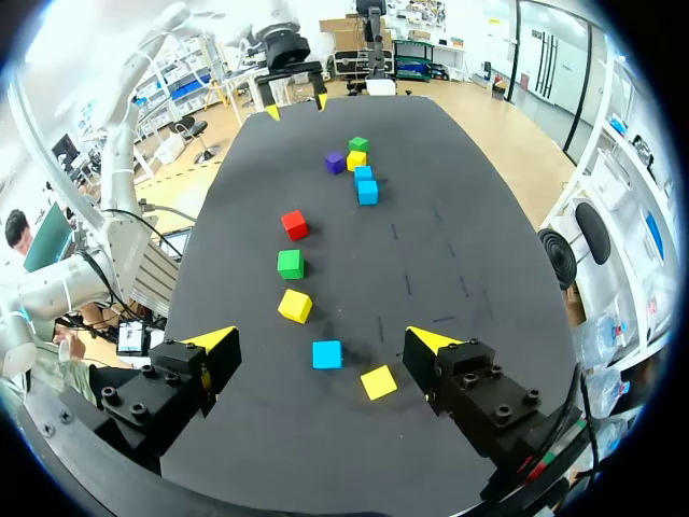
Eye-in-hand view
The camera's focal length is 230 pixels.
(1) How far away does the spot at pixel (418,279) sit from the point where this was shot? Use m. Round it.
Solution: approx. 0.30 m
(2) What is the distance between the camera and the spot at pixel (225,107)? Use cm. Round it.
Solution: approx. 300 cm
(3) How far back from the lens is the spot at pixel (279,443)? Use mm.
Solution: approx. 197 mm
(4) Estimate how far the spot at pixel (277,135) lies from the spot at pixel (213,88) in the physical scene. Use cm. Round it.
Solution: approx. 420 cm
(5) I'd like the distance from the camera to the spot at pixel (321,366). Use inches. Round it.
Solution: approx. 9 in
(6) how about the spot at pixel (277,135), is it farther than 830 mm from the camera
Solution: no
